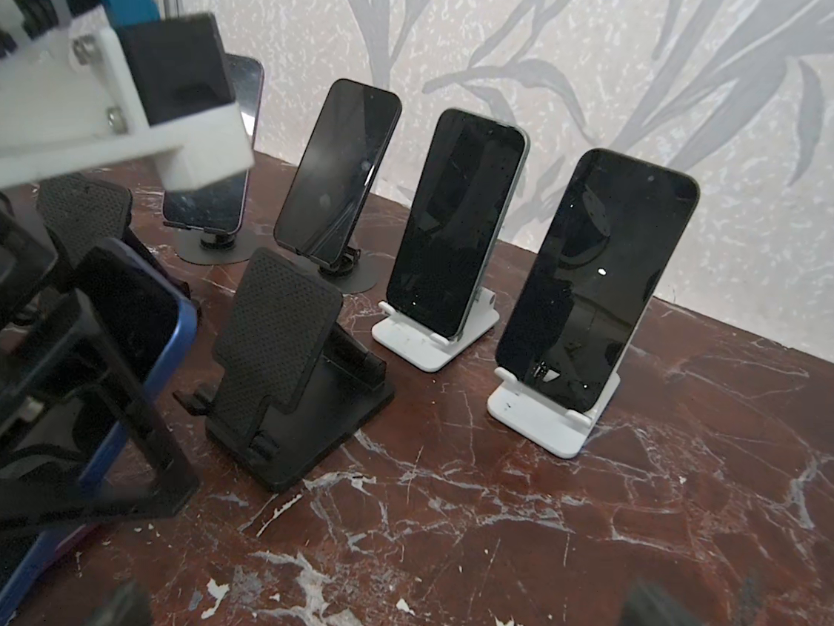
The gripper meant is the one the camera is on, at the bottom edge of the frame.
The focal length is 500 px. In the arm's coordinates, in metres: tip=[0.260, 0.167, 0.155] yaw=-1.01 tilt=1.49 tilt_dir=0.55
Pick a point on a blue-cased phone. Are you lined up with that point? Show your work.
Blue-cased phone: at (141, 310)
Spot straight below the gripper: below the image
Gap right in the image ≈ -0.081 m
Gap up in the image ≈ 0.087 m
Image right, in the arm's axes = (cos(yaw), sin(yaw)) = (cos(-1.01), sin(-1.01)) = (0.532, -0.847)
Image up, in the arm's axes = (-sin(yaw), cos(yaw)) = (0.847, 0.532)
Move = gap right × image right + gap up × image up = -0.081 × (0.532, -0.847) + 0.087 × (0.847, 0.532) = (0.031, 0.115) m
Target = tip + move = (0.260, 0.167) + (0.031, 0.115) = (0.291, 0.282) m
Length of the move = √(0.031² + 0.115²) = 0.119 m
Lined up (within 0.02 m)? 0.119 ≥ 0.02, so no
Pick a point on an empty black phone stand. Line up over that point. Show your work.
Empty black phone stand: at (287, 362)
Spot straight below the gripper: below the image
Gap right in the image ≈ -0.044 m
Gap up in the image ≈ 0.153 m
Image right, in the arm's axes = (cos(yaw), sin(yaw)) = (cos(-1.01), sin(-1.01)) = (0.532, -0.847)
Image up, in the arm's axes = (-sin(yaw), cos(yaw)) = (0.847, 0.532)
Move = gap right × image right + gap up × image up = -0.044 × (0.532, -0.847) + 0.153 × (0.847, 0.532) = (0.106, 0.119) m
Target = tip + move = (0.260, 0.167) + (0.106, 0.119) = (0.366, 0.286) m
Length of the move = √(0.106² + 0.119²) = 0.159 m
Lined up to begin with (within 0.02 m)? 0.159 ≥ 0.02, so no
